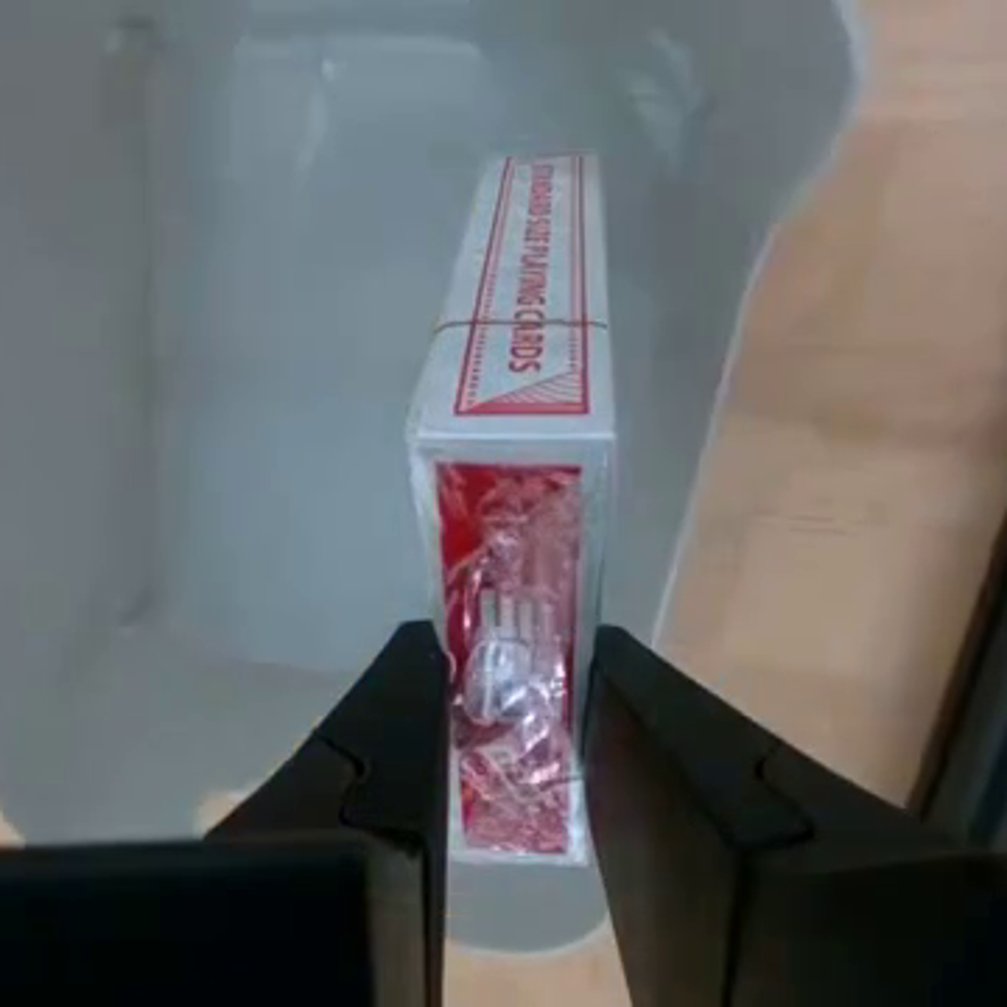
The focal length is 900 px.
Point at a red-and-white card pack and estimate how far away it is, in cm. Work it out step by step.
Pixel: (513, 420)
Opposite edges: (420, 509), (608, 509)
Apparent size = 608 - 420 = 188 px
Physical size: about 1.7 cm
Distance from the camera = focal length * physical size / apparent size = 900 * 1.7 / 188 = 8.1 cm
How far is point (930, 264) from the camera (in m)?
0.20
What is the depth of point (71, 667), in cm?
22.5
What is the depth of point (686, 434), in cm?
22.2
